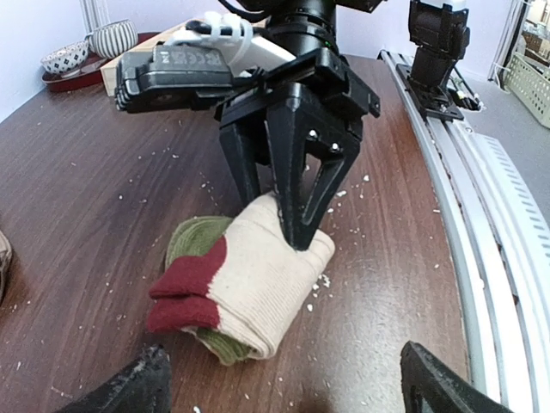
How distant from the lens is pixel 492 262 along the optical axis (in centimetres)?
18.6

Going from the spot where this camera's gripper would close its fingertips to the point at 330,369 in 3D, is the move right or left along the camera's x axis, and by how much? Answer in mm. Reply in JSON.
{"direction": "right", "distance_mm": 25}

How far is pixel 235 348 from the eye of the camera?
119 millimetres

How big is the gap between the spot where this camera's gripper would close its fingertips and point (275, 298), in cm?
4.0

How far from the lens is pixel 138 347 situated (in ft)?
0.468

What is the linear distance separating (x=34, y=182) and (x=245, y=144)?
0.256 metres

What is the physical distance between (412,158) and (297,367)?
0.228 meters

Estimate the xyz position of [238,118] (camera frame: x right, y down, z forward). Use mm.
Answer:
(-27, -59, 170)

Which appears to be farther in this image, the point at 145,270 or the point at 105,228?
the point at 105,228

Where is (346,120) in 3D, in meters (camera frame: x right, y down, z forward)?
(0.039, -0.057, 0.168)

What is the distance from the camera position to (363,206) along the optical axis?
0.224 m

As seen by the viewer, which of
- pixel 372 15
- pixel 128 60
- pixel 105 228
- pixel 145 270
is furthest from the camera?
pixel 372 15

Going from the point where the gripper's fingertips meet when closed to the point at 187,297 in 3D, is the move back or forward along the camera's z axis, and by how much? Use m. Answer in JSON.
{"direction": "forward", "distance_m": 0.023}

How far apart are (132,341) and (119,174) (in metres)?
0.165

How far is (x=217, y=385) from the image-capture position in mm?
133

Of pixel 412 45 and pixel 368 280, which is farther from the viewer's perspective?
pixel 412 45

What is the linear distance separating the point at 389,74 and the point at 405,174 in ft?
0.951

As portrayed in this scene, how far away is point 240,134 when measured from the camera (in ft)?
0.575

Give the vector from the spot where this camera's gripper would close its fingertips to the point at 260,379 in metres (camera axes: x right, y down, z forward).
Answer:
(-0.013, 0.035, 0.044)

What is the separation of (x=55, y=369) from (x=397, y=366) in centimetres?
20.8

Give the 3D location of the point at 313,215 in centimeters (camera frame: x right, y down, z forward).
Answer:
(1.7, 0.0, 16.1)

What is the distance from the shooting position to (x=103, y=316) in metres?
0.153

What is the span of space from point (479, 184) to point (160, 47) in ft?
0.976

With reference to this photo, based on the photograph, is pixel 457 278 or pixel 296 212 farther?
pixel 457 278

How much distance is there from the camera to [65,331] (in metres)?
0.142

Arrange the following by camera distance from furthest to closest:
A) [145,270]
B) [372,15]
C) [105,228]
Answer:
[372,15], [105,228], [145,270]

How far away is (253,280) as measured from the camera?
0.416 feet
